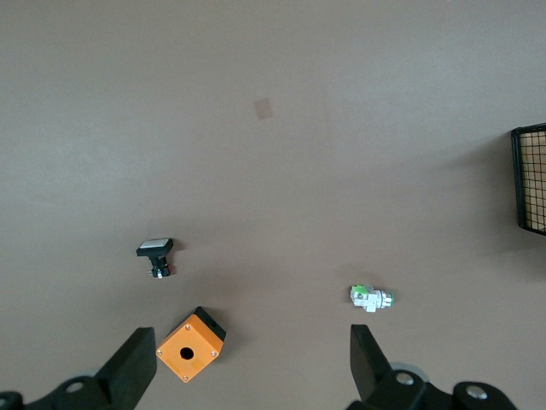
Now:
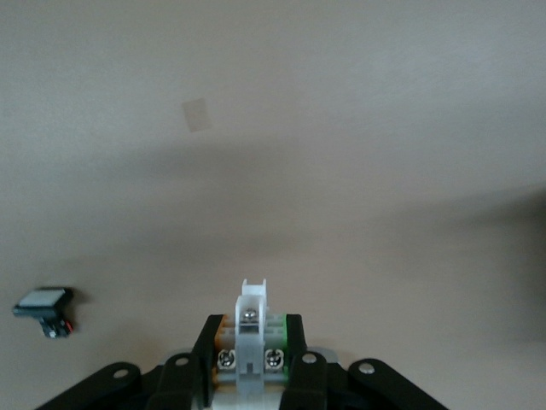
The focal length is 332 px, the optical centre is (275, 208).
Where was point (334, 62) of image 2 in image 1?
[348, 70]
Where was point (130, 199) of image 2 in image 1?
[218, 168]
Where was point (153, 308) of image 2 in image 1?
[232, 249]
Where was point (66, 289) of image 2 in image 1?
[169, 239]
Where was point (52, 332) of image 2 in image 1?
[159, 272]
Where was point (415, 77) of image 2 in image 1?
[399, 75]
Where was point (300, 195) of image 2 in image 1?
[332, 156]
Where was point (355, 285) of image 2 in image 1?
[374, 219]
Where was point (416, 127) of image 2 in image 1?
[403, 106]
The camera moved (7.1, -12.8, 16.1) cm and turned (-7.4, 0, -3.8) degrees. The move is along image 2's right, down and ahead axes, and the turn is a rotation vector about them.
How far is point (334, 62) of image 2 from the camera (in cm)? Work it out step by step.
Same point in image 1: (348, 70)
Lens distortion: small
Corrected for the turn = (348, 70) rotated by (7.4, 0, 3.8) degrees = (364, 22)
Shift in y = 22 − 62 = -40 px
Pixels from centre = 22 − 208 = -186 px
Depth = (focal length × move down − pixels from centre × move ahead) / shift = (332 × (-12.8) − (-186) × 16.1) / (-40) = (-4249.6 − (-2994.6)) / (-40) = -1255 / (-40) = 31.4 cm
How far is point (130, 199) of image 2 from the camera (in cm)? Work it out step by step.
Same point in image 1: (218, 168)
Lens distortion: small
Corrected for the turn = (218, 168) rotated by (7.4, 0, 3.8) degrees = (221, 120)
Shift in x = 221 − 130 = 91 px
Pixels from centre = 221 − 275 = -54 px
Depth = (focal length × move right − pixels from centre × move ahead) / shift = (332 × 7.1 − (-54) × 16.1) / 91 = (2357.2 − (-869.4)) / 91 = 3226.6 / 91 = 35.5 cm
